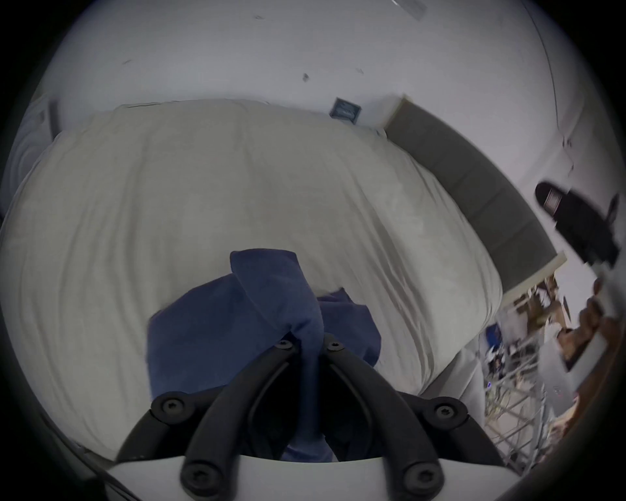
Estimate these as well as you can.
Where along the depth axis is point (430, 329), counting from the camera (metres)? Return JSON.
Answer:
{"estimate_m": 0.287}
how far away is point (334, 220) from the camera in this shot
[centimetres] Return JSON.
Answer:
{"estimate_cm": 34.8}
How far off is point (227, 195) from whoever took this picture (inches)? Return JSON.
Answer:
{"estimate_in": 11.3}
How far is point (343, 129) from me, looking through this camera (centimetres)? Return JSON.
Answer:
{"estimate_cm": 74.3}
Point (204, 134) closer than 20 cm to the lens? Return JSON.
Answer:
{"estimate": false}
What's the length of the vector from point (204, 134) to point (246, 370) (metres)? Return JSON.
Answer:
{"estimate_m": 0.537}
